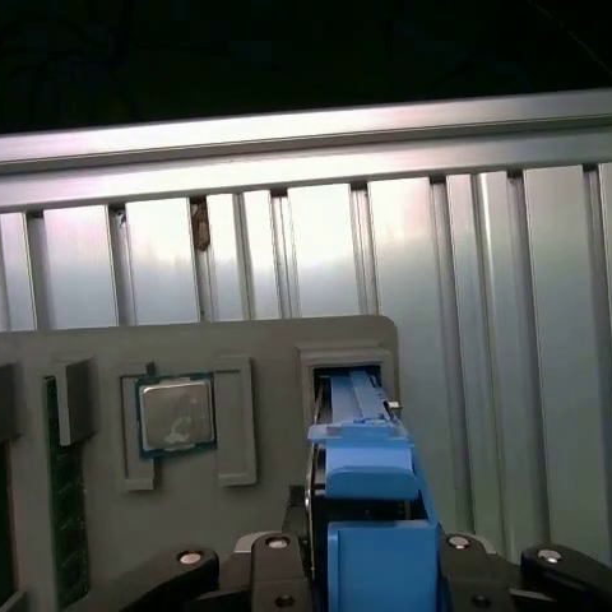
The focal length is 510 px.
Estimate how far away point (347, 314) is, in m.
0.25
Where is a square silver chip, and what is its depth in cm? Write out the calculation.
Position in the image: (175, 404)
Edges: (141, 416), (212, 412)
Apparent size = sqrt((212 - 141)^2 + (416 - 412)^2) = 71 px
True size ≈ 3.2 cm
Depth = focal length * true size / apparent size = 510 * 3.2 / 71 = 23.0 cm
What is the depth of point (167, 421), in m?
0.23
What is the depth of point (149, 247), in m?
0.25
